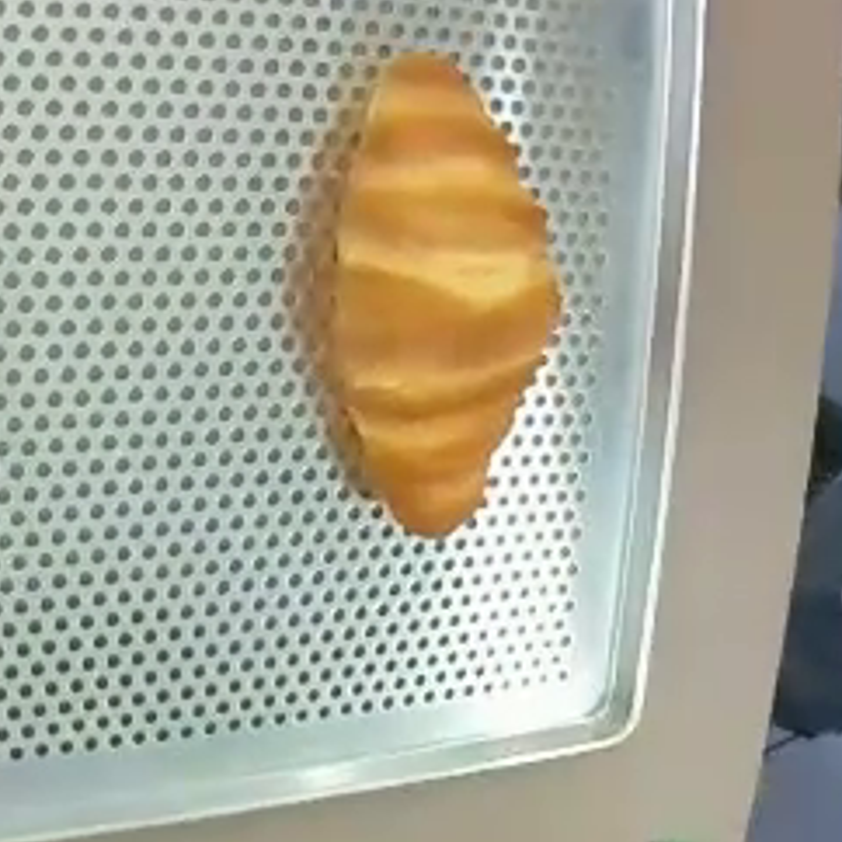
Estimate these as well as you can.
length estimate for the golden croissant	0.141 metres.
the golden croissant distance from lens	0.345 metres.
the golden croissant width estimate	0.066 metres.
